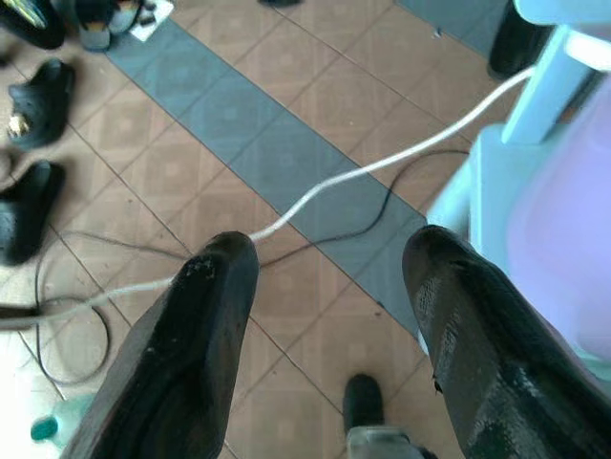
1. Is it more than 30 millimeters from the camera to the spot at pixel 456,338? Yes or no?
yes
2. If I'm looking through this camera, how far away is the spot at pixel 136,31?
It's 101.5 centimeters away.
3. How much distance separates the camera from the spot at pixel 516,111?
42.1 centimeters or so.
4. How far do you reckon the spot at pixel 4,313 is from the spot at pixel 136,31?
75.7 centimeters or so.
